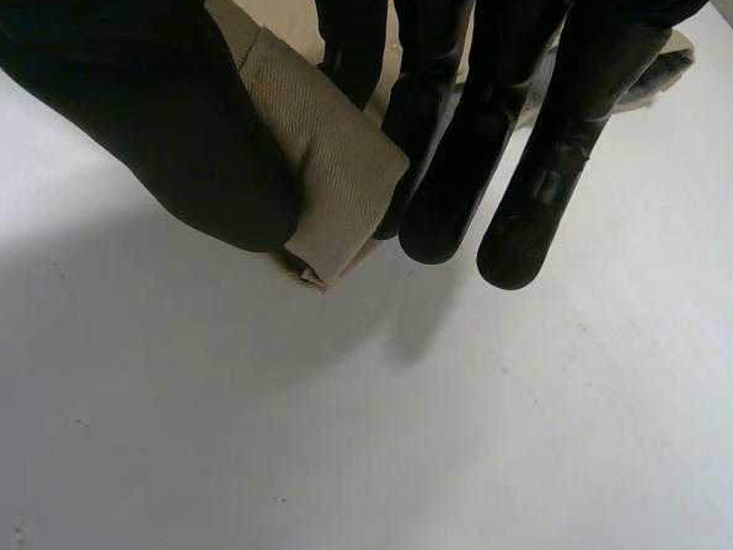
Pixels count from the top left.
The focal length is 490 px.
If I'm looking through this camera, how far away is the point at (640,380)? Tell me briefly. 20 cm or so.
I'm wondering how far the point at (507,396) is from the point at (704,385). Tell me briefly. It comes to 13 cm.
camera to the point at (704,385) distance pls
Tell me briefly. Roughly 22 cm.
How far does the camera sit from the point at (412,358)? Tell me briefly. Maybe 15 cm.
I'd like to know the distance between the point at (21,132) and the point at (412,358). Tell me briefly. That's roughly 12 cm.
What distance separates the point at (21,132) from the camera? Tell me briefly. I'd say 12 cm.
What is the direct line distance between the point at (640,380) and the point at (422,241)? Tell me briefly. They're about 13 cm apart.
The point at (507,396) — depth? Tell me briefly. Its depth is about 16 cm.
